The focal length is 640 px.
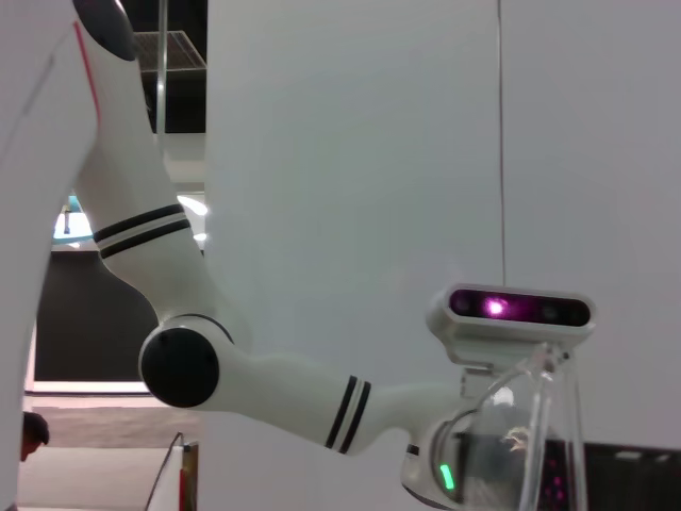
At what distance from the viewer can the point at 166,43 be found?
4393mm

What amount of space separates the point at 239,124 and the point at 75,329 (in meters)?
4.876

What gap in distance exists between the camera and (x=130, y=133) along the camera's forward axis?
1.470 ft

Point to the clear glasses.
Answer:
(528,426)

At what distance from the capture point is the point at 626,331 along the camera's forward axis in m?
0.768

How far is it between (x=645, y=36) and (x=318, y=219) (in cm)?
45.7

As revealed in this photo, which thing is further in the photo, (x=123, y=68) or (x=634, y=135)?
(x=634, y=135)

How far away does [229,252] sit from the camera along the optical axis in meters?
0.833

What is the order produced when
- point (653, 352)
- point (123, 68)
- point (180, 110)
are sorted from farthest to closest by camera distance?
point (180, 110)
point (653, 352)
point (123, 68)

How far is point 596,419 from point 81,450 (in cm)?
417.7

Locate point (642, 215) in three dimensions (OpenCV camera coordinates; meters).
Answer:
(0.352, -0.050, 0.776)

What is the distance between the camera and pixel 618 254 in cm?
77.6

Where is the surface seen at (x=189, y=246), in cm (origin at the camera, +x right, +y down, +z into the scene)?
(-11.8, -0.9, 48.3)

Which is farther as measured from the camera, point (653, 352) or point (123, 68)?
point (653, 352)

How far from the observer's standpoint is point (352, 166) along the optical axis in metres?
0.825

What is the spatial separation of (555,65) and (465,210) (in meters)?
0.210

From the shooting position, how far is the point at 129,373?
5133mm

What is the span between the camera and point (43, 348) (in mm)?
5229
